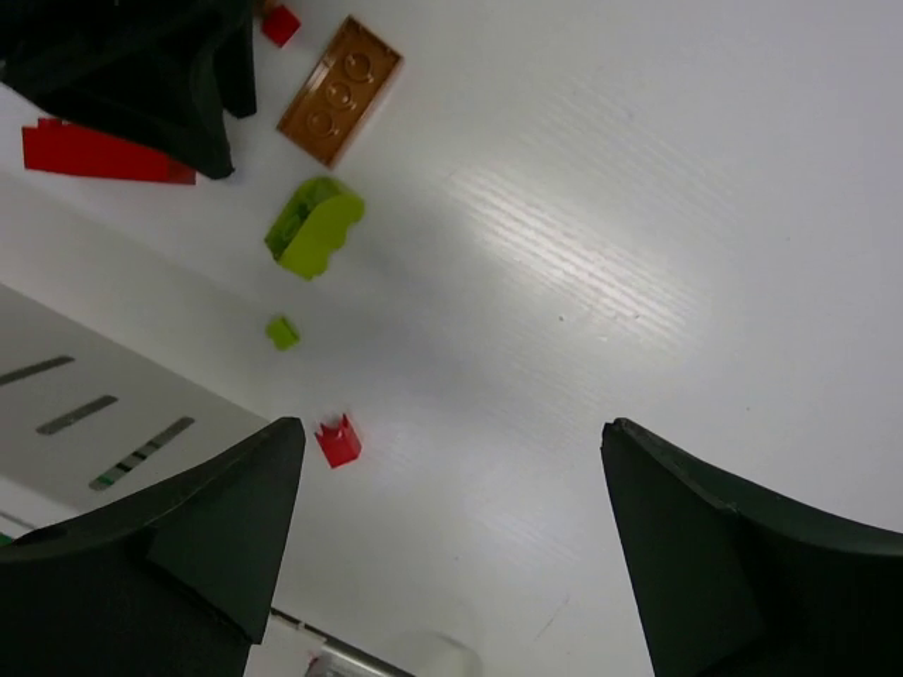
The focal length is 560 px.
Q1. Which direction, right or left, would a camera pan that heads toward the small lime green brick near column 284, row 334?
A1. Left

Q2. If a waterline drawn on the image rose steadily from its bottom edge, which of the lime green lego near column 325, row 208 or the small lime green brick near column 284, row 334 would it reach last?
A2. The lime green lego

